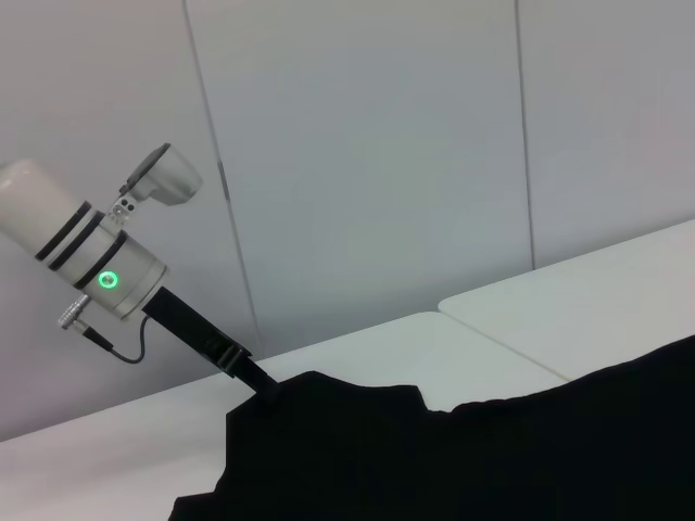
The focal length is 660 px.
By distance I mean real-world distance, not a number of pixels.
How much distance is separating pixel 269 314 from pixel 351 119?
260mm

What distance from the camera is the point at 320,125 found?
0.775 meters

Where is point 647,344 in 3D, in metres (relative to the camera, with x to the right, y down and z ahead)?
(0.289, 0.082, 0.653)

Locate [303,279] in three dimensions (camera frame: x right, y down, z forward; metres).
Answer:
(-0.063, 0.023, 0.826)

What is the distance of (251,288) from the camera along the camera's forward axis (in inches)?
31.78

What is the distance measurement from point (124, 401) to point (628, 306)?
0.591m

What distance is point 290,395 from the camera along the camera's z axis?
0.626m

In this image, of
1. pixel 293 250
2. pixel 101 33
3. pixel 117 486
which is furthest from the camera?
pixel 293 250

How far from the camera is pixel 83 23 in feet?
2.181

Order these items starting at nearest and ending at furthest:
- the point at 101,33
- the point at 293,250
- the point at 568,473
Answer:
the point at 568,473
the point at 101,33
the point at 293,250

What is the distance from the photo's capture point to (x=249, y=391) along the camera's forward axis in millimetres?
697

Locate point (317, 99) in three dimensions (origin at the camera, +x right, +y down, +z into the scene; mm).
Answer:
(-42, -189, 765)

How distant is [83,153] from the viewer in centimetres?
70.1

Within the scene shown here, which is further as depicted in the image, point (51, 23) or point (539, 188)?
point (539, 188)

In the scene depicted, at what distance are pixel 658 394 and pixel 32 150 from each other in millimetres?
643

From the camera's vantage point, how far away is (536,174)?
0.893 m

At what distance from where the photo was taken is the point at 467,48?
80.7 cm

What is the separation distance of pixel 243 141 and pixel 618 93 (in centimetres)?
51.3

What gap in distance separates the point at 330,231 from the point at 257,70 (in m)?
0.210

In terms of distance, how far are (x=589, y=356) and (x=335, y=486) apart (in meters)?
0.296

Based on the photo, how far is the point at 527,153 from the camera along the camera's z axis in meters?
0.879

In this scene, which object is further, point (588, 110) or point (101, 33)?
point (588, 110)
